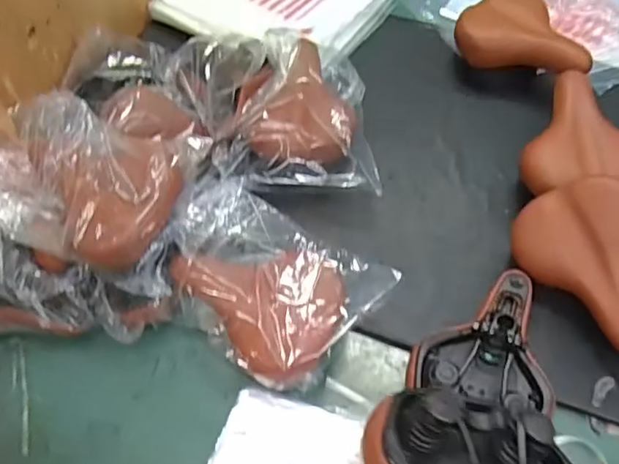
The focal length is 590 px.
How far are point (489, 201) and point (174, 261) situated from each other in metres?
0.516

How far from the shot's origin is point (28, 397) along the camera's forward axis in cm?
85.6

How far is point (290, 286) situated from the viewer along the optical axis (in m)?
0.801

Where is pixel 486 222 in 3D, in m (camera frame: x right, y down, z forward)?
(0.286, -0.016, 0.951)

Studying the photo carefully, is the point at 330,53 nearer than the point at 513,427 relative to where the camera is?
No

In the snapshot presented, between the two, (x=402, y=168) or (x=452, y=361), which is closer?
(x=452, y=361)

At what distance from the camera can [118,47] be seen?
1.102m

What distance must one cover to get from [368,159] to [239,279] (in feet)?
0.974

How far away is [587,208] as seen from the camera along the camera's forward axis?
0.814 m

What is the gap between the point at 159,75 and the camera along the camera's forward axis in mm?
1090

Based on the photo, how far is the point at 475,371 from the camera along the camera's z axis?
0.793 m

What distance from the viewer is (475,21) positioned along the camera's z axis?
109.9 cm

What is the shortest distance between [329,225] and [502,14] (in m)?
0.526

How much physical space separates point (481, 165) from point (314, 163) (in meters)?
0.294

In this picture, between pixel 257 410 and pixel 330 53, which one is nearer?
pixel 257 410

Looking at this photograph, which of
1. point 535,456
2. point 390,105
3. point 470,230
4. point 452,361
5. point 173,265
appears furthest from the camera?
point 390,105

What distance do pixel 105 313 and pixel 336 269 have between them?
349mm

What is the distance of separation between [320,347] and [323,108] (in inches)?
15.98

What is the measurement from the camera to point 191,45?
3.483ft

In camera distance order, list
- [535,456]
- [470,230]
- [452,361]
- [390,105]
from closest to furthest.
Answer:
1. [535,456]
2. [452,361]
3. [470,230]
4. [390,105]

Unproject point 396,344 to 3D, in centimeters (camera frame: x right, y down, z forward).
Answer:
(13.0, 16.7, 87.9)

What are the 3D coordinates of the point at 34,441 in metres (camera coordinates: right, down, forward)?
(-0.385, 0.294, 0.827)

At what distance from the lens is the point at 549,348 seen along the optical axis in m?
0.852
